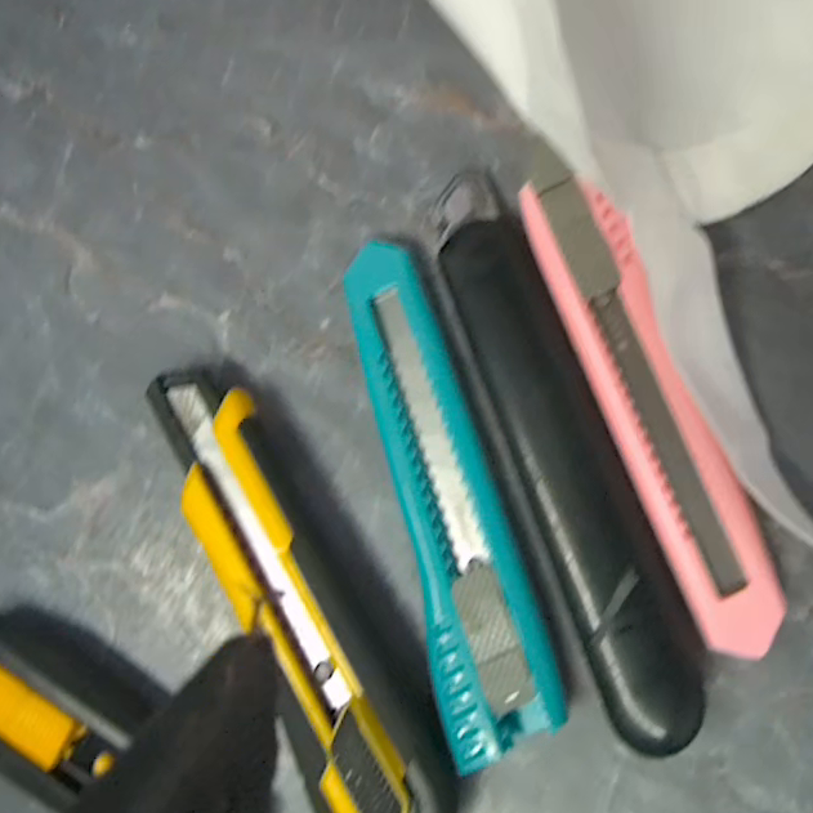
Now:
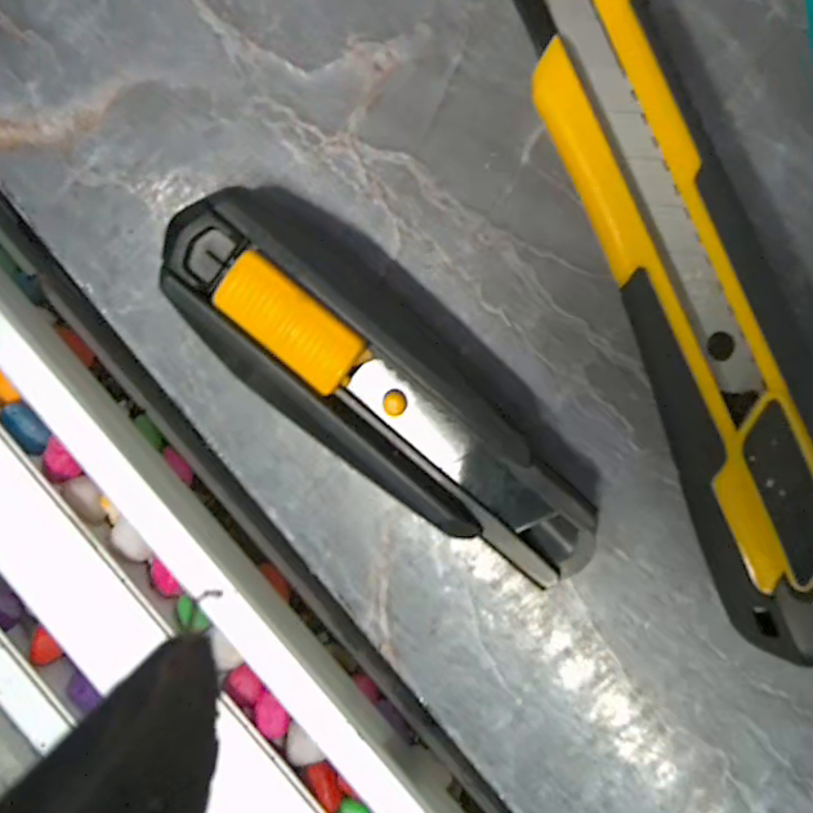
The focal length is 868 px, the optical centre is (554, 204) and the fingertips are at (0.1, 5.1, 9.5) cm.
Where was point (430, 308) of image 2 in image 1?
[137, 681]
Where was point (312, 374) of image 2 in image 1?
[38, 754]
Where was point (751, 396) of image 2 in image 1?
[341, 708]
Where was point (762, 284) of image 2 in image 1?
[348, 618]
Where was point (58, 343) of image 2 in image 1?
out of view
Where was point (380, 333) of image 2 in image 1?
[89, 710]
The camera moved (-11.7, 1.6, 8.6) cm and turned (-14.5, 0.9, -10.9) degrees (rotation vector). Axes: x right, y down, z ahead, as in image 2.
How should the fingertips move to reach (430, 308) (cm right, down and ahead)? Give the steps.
In image 1: (137, 681)
Lens distortion: small
With the camera's turn undone = (137, 681) rotated by (14.5, -0.9, 10.9) degrees = (100, 350)
Disparity in x = 100 - 430 = -330 px
Pixels from centre = 100 - 554 = -454 px
Depth = (focal length * move right - pixels from centre * move ahead) / disparity = (868 * (-11.7) - (-454) * 8.6) / (-330) = (-10155.6 - (-3904.4)) / (-330) = -6251.2 / (-330) = 18.9 cm
Right of the camera ≈ -2.7 cm
Down from the camera ≈ 2.1 cm
Offset = (right, down, depth) - fingertips = (-2.7, 2.1, 18.9) - (0.1, 5.1, 9.5) = (-2.8, -3.0, 9.4) cm
If I closed now, would that point be between the fingertips? no
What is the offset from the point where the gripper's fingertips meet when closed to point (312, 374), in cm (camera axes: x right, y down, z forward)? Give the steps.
In image 1: (38, 754)
Lens distortion: small
With the camera's turn undone = (38, 754) rotated by (14.5, -0.9, 10.9) degrees = (6, 395)
Disparity in x = 6 - 312 = -306 px
Pixels from centre = 6 - 554 = -548 px
Depth = (focal length * move right - pixels from centre * move ahead) / disparity = (868 * (-11.7) - (-548) * 8.6) / (-306) = (-10155.6 - (-4712.8)) / (-306) = -5442.8 / (-306) = 17.8 cm
Right of the camera ≈ -5.0 cm
Down from the camera ≈ 3.3 cm
Offset = (right, down, depth) - fingertips = (-5.0, 3.3, 17.8) - (0.1, 5.1, 9.5) = (-5.1, -1.8, 8.3) cm
If I closed now, would that point be between the fingertips? no
